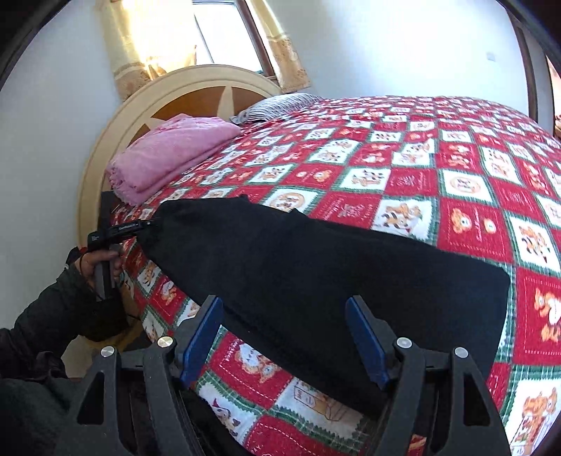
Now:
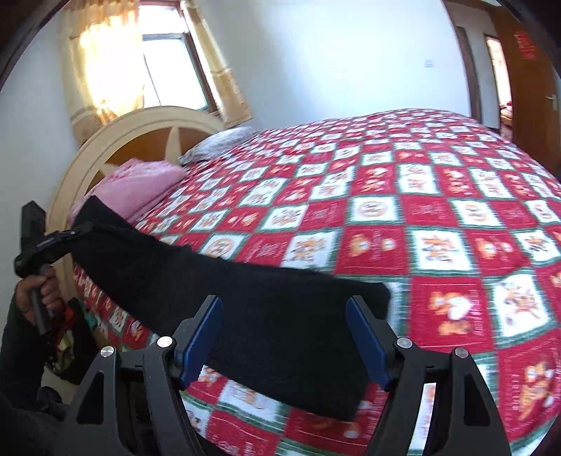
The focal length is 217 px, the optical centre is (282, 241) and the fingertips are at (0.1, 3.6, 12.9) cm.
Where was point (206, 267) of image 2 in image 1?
[273, 223]
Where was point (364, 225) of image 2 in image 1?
[461, 200]
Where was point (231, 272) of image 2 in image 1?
[308, 230]
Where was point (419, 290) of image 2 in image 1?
[523, 285]
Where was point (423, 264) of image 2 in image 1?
[524, 256]
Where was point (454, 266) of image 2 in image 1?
[549, 265]
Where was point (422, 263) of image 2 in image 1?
[523, 254]
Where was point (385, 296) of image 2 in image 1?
[506, 284]
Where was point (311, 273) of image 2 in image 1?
[416, 243]
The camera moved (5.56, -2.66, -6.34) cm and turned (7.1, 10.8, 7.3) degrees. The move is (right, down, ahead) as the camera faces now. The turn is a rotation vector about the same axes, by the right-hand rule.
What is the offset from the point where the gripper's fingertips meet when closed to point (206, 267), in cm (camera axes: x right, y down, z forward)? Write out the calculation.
In image 1: (273, 223)
Lens distortion: too large to triangulate
Depth by eye ≈ 32.6 cm
Right of the camera ≈ -12.0 cm
Down from the camera ≈ 4.1 cm
Offset = (right, down, depth) - fingertips = (-12.0, 4.1, 32.6) - (0.1, 3.6, 12.9) = (-12.1, 0.5, 19.7) cm
Would closing now pinch that exact spot? no
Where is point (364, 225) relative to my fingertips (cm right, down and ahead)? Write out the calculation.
In image 1: (461, 200)
Lens distortion: too large to triangulate
Depth by eye ≈ 31.1 cm
Right of the camera ≈ 12.4 cm
Down from the camera ≈ -2.4 cm
Offset = (right, down, depth) - fingertips = (12.4, -2.4, 31.1) - (0.1, 3.6, 12.9) = (12.3, -6.0, 18.2) cm
Would closing now pinch that exact spot? no
